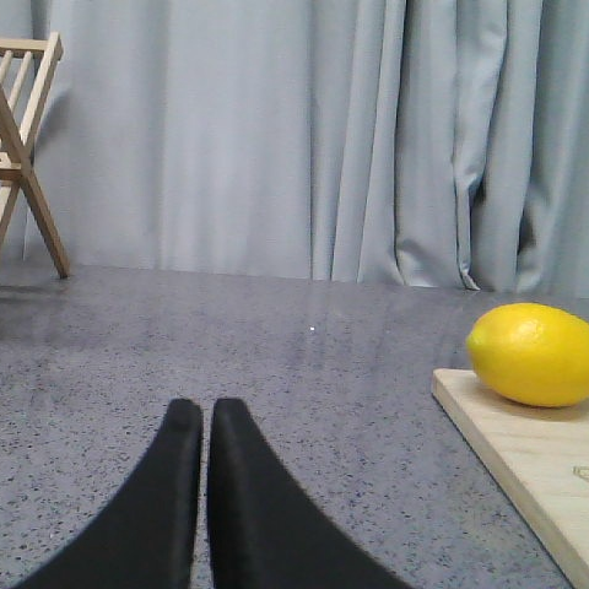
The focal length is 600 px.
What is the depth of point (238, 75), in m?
0.728
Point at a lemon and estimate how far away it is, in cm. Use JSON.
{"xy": [535, 352], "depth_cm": 35.9}
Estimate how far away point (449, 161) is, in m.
0.715
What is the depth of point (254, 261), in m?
0.779
